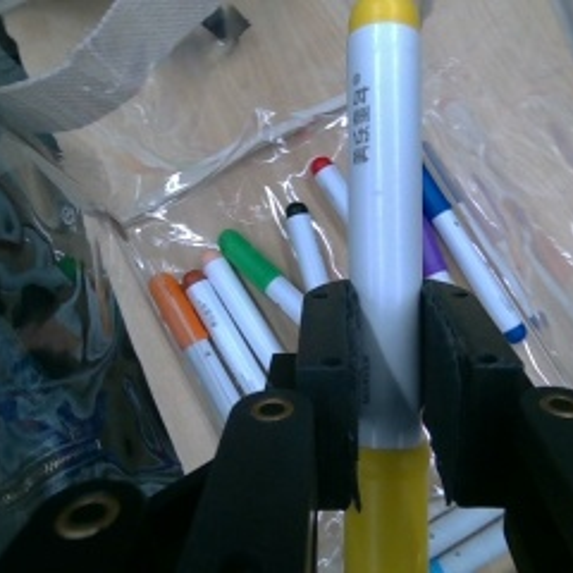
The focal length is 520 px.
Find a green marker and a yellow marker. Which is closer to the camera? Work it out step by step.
Green marker: pixel (251, 263), depth ≈ 30.0 cm
Yellow marker: pixel (385, 528), depth ≈ 9.8 cm
Compare the depths: 9.8 < 30.0
Closer: yellow marker
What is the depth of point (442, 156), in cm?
33.8
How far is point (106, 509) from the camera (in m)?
0.059
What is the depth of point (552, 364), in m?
0.316
